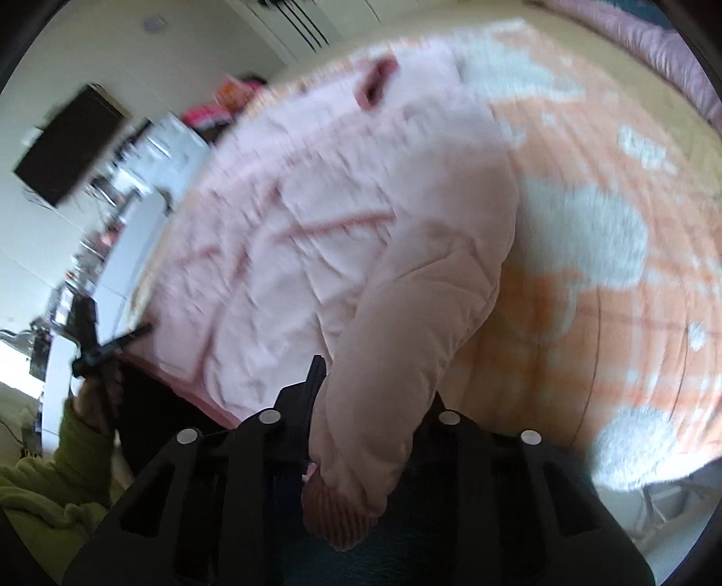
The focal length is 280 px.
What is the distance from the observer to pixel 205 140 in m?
1.461

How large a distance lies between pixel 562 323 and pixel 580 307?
0.016 metres

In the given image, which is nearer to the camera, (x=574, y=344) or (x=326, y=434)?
(x=326, y=434)

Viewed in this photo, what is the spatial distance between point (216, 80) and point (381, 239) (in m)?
2.846

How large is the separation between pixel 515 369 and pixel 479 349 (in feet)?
0.082

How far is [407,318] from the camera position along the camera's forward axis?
98 millimetres

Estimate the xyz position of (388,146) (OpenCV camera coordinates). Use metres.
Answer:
(0.030, -0.155, 0.255)

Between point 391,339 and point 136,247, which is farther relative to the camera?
point 136,247

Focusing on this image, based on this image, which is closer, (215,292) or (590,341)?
(590,341)

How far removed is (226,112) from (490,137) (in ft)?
6.754

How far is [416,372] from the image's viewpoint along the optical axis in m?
0.087

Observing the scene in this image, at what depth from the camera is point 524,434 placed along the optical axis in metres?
0.067

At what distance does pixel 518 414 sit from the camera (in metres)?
0.122

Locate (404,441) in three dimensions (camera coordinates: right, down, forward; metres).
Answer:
(0.014, 0.044, 0.075)

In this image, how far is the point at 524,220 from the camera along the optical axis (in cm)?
16.8

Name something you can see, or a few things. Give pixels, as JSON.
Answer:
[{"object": "dark screen", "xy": [68, 144]}, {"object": "green sleeve", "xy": [59, 487]}]

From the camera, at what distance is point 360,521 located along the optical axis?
6.4 cm

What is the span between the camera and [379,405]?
0.080m
